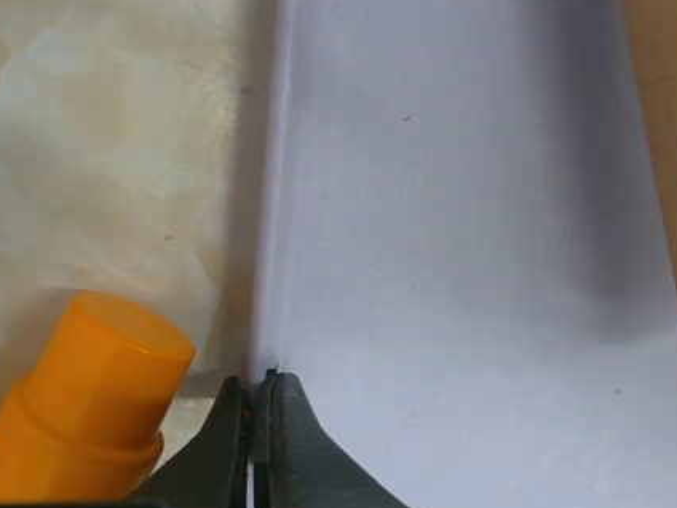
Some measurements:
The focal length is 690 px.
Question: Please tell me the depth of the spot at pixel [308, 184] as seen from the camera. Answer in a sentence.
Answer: I'd estimate 5.6 inches.

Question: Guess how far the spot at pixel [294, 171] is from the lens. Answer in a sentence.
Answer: That's 5.5 inches.

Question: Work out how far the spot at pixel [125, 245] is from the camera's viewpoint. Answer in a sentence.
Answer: Its depth is about 5.3 inches.

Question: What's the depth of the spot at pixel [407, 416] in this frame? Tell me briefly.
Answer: 6.7 inches or so.

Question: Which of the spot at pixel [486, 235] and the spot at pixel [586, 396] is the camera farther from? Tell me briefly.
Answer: Farther: the spot at pixel [586, 396]

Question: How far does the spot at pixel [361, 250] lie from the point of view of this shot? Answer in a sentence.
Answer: The depth is 5.9 inches.

